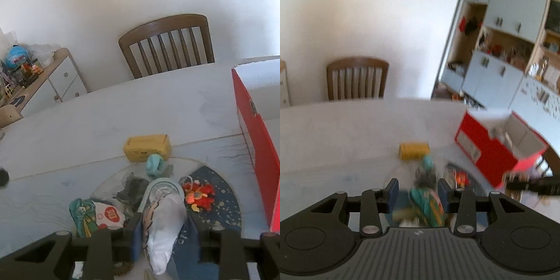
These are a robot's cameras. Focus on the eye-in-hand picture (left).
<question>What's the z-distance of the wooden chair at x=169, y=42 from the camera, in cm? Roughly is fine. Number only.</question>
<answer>117</answer>
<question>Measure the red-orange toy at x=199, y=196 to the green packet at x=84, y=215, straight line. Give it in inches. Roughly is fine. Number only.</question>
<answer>6</answer>
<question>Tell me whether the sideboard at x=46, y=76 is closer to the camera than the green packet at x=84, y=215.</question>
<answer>no</answer>
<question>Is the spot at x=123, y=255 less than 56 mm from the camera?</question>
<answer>no</answer>
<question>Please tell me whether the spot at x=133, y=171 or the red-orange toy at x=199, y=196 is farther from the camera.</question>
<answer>spot at x=133, y=171</answer>
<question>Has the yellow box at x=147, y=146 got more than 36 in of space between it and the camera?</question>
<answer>no</answer>
